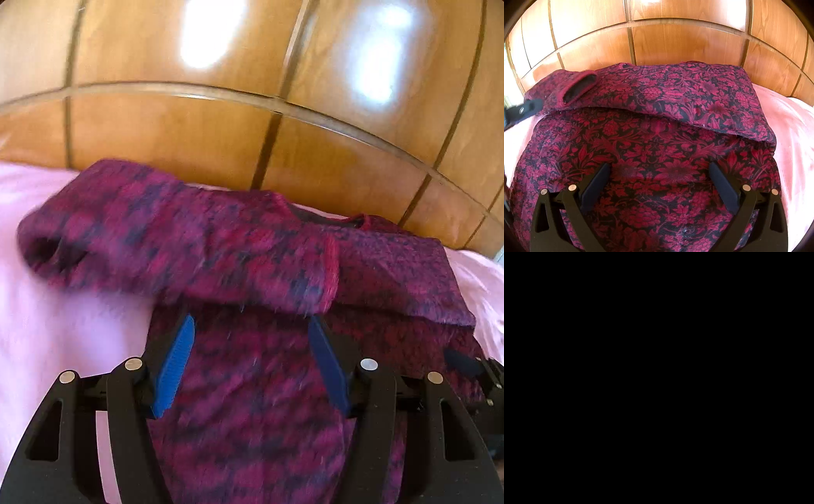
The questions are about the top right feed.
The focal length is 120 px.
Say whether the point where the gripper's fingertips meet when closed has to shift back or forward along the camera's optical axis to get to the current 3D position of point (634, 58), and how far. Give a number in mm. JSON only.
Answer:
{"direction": "forward", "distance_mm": 229}

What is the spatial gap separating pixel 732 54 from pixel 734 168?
0.37 m

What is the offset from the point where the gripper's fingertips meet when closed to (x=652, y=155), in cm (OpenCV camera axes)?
(-0.9, -0.6, 0.9)

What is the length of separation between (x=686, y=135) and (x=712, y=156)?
4.3 centimetres

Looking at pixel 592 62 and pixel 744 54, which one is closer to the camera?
pixel 744 54

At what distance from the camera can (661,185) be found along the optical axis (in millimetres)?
117

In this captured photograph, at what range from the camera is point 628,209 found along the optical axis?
3.95 inches

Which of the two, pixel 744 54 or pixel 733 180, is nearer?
pixel 733 180

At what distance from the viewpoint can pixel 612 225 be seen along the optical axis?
0.285ft

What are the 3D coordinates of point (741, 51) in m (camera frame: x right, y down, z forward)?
(0.276, -0.258, 0.266)

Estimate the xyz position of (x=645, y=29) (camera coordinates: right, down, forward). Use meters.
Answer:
(-0.041, -0.305, 0.275)

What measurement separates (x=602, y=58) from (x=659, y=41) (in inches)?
8.61

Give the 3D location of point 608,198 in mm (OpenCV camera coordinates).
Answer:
(-56, 77, 107)

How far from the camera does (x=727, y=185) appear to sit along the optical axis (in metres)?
0.08

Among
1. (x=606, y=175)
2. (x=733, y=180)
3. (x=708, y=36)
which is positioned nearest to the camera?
(x=733, y=180)

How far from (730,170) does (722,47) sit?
0.37 m

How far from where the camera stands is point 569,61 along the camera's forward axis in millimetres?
350

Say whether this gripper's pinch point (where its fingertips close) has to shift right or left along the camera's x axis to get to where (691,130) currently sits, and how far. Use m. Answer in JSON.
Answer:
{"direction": "right", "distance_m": 0.042}

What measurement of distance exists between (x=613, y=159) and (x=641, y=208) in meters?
0.07

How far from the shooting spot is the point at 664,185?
0.12m

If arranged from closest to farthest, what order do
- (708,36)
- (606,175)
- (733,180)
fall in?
(733,180), (606,175), (708,36)

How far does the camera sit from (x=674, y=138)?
0.498ft

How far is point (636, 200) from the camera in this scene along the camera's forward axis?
10.7 centimetres

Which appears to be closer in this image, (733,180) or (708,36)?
(733,180)

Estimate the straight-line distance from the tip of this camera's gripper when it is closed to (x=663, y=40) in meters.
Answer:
0.35

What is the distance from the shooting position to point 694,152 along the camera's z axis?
0.14 m

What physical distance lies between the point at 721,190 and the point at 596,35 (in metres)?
0.51
